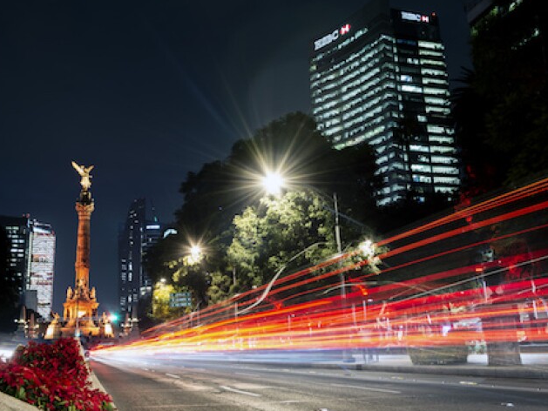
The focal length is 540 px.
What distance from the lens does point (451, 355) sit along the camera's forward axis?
21757 millimetres

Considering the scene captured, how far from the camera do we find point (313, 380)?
1764cm

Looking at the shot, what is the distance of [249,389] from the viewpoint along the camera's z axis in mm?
14277

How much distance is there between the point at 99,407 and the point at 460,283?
68.8 feet

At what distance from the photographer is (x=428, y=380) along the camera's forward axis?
16.7m

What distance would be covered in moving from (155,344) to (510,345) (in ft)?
201

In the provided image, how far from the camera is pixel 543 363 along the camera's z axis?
20561 millimetres

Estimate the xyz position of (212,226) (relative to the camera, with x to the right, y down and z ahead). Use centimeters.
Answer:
(-448, 155, 3878)

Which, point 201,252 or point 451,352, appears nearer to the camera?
point 451,352

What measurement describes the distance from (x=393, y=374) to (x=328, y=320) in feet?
46.9

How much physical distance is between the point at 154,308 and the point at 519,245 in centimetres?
4761

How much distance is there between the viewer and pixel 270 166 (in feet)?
109

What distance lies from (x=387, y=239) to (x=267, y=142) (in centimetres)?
1025

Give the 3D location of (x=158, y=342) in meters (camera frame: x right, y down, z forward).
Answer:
(-16.08, 19.04, 73.85)

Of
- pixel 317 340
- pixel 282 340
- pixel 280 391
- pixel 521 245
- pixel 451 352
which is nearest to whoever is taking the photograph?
pixel 280 391

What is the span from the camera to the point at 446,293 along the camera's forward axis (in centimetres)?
2565

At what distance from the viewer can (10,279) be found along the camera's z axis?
221 feet

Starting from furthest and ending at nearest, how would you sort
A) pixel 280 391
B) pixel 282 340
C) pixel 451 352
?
pixel 282 340
pixel 451 352
pixel 280 391

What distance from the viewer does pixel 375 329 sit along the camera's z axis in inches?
1588

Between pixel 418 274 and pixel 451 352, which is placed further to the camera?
pixel 418 274

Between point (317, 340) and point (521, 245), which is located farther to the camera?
point (317, 340)

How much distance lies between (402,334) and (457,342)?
13605 millimetres

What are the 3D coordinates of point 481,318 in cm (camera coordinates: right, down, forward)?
(1030, 562, 2703)
